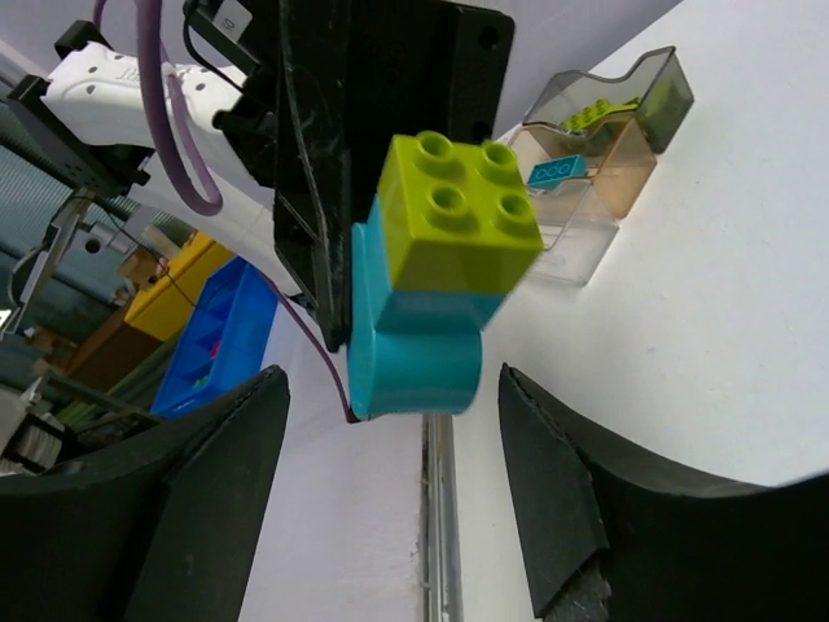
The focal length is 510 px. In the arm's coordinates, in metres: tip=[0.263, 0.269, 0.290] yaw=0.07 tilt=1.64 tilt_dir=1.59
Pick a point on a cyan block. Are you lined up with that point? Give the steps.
Cyan block: pixel (404, 310)
Going straight down, the gripper lands at: (393, 375)
Offset right in the picture ~ 0.022 m
Offset up in the picture ~ -0.004 m
Picture right, in the arm's axes = (cos(yaw), sin(yaw)) = (cos(0.07), sin(0.07)) = (0.998, 0.070)
Picture up, in the arm's axes = (-sin(yaw), cos(yaw)) = (-0.070, 0.998)
Move = offset right * picture right + offset up * picture up = 0.022 * (0.998, 0.070) + (-0.004) * (-0.070, 0.998) = (0.022, -0.002) m
Goal = tip + move = (0.263, 0.269) + (0.022, -0.002) = (0.285, 0.267) m
Distance to move = sqrt(0.022**2 + (-0.002)**2) = 0.022 m
Lined up (within 0.02 m)? 0.022 >= 0.02, so no
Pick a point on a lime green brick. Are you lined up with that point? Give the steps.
Lime green brick: pixel (459, 217)
Going straight down, the gripper lands at: (393, 375)
Offset right in the picture ~ 0.049 m
Offset up in the picture ~ -0.003 m
Picture right, in the arm's axes = (cos(yaw), sin(yaw)) = (cos(0.07), sin(0.07)) = (0.998, 0.070)
Picture up, in the arm's axes = (-sin(yaw), cos(yaw)) = (-0.070, 0.998)
Move = offset right * picture right + offset up * picture up = 0.049 * (0.998, 0.070) + (-0.003) * (-0.070, 0.998) = (0.049, 0.000) m
Goal = tip + move = (0.263, 0.269) + (0.049, 0.000) = (0.312, 0.269) m
Distance to move = sqrt(0.049**2 + 0.000**2) = 0.049 m
Lined up (within 0.02 m)? 0.049 >= 0.02, so no
